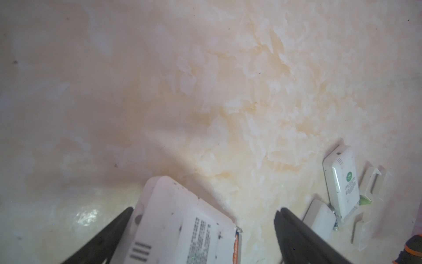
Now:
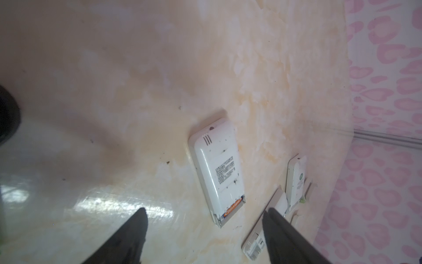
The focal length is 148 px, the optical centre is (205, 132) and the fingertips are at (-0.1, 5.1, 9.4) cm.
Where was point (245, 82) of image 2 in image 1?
[209, 97]
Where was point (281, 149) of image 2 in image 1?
[303, 151]
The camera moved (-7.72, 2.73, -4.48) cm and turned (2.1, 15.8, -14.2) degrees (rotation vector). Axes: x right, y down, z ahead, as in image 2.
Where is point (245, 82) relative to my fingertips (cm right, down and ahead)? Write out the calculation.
In image 1: (209, 97)
Lens distortion: small
Without the rotation = (209, 97) rotated by (-2.1, -15.8, 14.2) degrees = (176, 99)
Shift in x = 176 - 245 = -69 px
Pixels from centre = 176 - 205 = -29 px
Depth = (focal length * move right - pixels from centre * move ahead) / shift = (148 * (-7.72) - (-29) * (-4.48)) / (-69) = (-1142.56 - 129.92) / (-69) = -1272.48 / (-69) = 18.4 cm
Right of the camera ≈ 5.0 cm
Down from the camera ≈ -5.8 cm
Offset = (right, down, depth) - fingertips = (5.0, -5.8, 18.4) - (-0.1, 5.1, 9.4) = (5.1, -10.9, 9.0) cm
Between the fingers? no
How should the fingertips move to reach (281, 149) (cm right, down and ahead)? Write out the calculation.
In image 1: (303, 151)
Lens distortion: small
Without the rotation = (303, 151) rotated by (-2.1, -15.8, 14.2) degrees = (246, 170)
Shift in x = 246 - 281 = -35 px
Pixels from centre = 246 - 205 = 41 px
Depth = (focal length * move right - pixels from centre * move ahead) / shift = (148 * (-7.72) - 41 * (-4.48)) / (-35) = (-1142.56 - (-183.68)) / (-35) = -958.88 / (-35) = 27.4 cm
Right of the camera = (x - centre x) * depth / focal length = (281 - 205) * 27.4 / 148 = 14.1 cm
Down from the camera = (y - centre y) * depth / focal length = (149 - 132) * 27.4 / 148 = 3.1 cm
Offset = (right, down, depth) - fingertips = (14.1, 3.1, 27.4) - (-0.1, 5.1, 9.4) = (14.2, -2.0, 18.0) cm
Between the fingers? no
